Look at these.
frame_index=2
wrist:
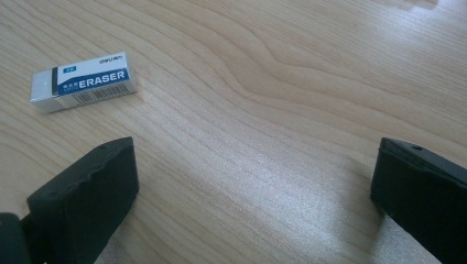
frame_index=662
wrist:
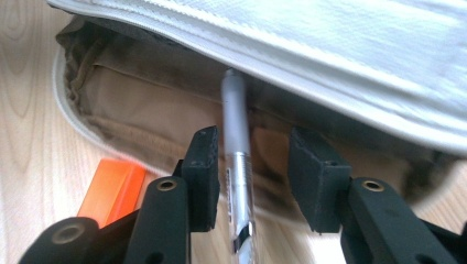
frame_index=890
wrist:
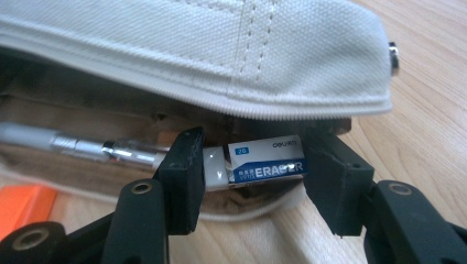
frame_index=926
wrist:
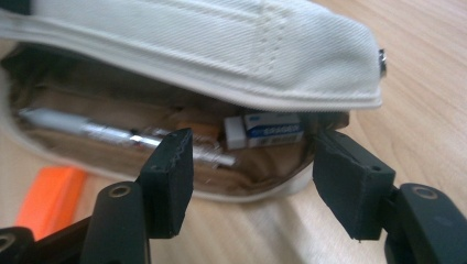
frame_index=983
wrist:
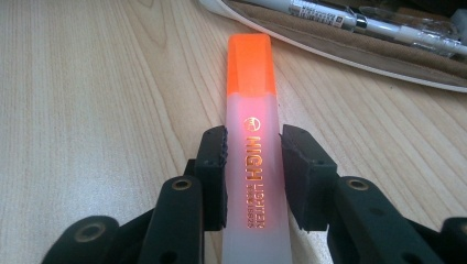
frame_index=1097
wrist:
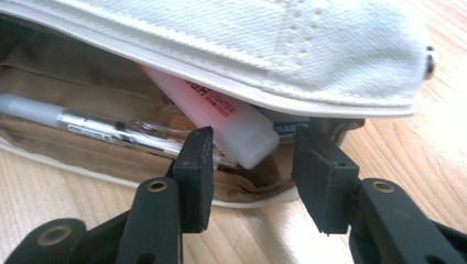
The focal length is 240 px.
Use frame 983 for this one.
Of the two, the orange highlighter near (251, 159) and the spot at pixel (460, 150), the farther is the spot at pixel (460, 150).
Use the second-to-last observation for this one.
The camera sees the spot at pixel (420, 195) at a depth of 10.4 centimetres.
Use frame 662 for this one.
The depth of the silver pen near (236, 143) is 9.4 centimetres.
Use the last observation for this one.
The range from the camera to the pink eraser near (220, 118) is 9.8 centimetres.
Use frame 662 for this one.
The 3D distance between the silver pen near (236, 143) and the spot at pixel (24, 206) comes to 12.5 centimetres.
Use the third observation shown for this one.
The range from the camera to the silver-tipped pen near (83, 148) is 12.7 centimetres.
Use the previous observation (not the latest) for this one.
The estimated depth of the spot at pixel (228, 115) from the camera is 9.6 centimetres.
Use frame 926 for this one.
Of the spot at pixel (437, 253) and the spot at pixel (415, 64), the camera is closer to the spot at pixel (437, 253).
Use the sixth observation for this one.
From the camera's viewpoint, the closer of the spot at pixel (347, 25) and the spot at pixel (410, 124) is the spot at pixel (347, 25).
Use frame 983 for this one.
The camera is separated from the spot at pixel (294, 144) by 7.9 centimetres.
